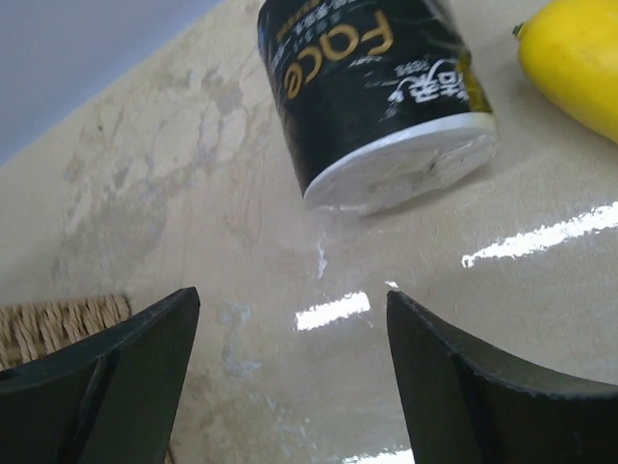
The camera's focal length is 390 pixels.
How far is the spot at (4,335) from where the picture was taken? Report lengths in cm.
23.8 centimetres.
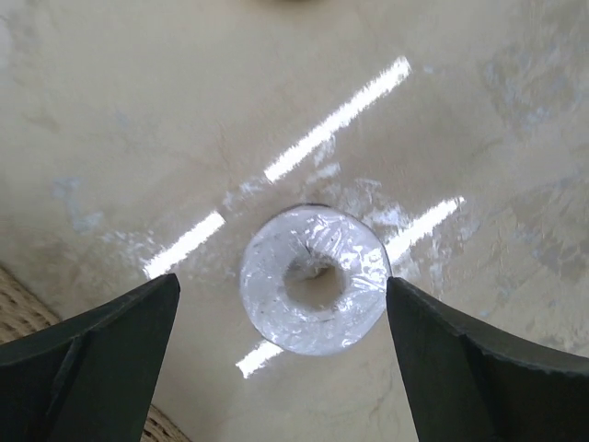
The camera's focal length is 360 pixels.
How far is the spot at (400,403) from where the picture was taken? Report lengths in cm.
35.1 centimetres.
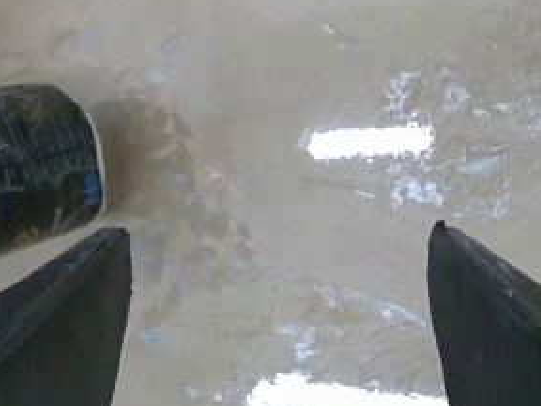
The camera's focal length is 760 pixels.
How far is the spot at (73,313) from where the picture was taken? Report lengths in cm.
10.8 centimetres.
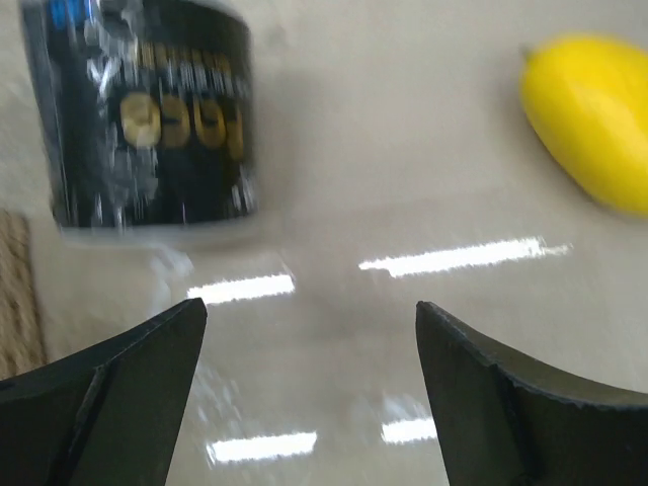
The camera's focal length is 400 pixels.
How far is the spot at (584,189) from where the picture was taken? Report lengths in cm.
22.8 centimetres.
